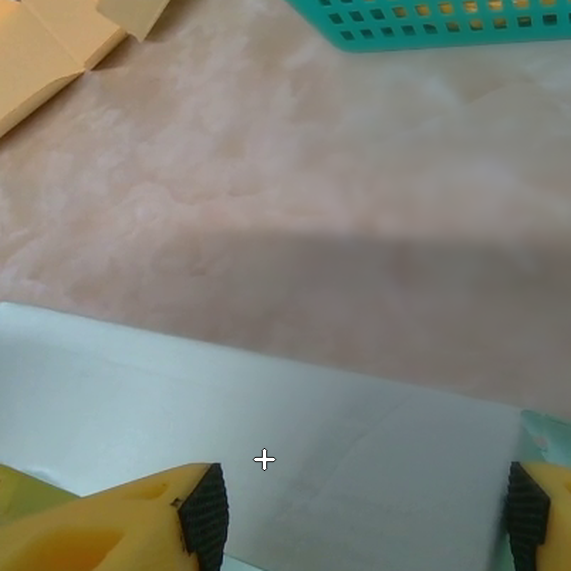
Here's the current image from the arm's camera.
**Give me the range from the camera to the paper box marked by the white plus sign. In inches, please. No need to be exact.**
4 inches

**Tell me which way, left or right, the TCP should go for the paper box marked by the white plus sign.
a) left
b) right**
a) left

